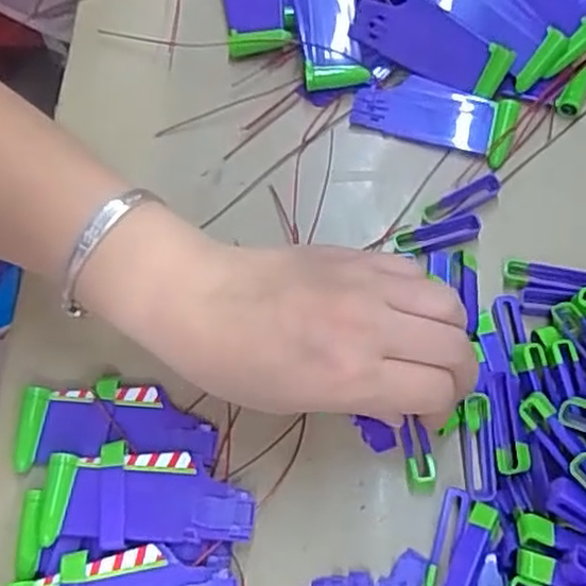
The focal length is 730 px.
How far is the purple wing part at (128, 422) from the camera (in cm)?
33.4
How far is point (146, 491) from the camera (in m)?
0.312
